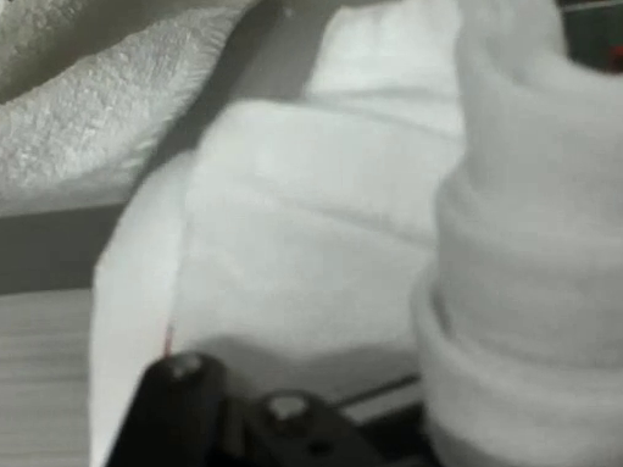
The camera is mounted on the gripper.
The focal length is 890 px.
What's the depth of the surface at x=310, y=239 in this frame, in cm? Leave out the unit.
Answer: 14.2
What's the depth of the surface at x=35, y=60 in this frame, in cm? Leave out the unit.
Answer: 43.2
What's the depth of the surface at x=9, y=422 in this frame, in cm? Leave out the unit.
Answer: 18.9
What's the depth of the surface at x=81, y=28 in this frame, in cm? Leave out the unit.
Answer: 47.0
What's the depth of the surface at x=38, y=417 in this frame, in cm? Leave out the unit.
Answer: 18.7
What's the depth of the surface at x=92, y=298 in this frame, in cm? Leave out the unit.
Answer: 16.9
